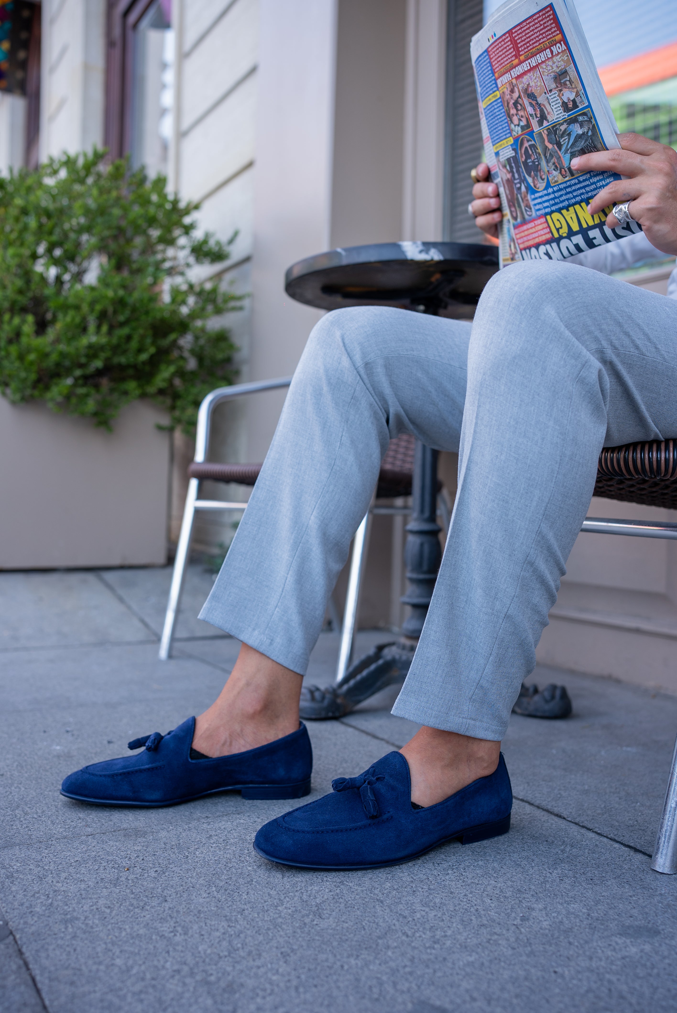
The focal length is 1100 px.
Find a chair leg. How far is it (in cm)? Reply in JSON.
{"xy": [179, 569], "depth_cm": 228.5}
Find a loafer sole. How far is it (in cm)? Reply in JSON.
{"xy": [460, 837], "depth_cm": 131.3}
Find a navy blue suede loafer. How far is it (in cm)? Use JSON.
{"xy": [383, 820], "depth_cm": 125.9}
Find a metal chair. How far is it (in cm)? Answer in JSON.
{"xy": [247, 477], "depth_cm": 204.6}
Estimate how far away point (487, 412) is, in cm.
127.4
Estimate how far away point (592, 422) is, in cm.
127.1
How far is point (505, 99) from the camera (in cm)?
144.6
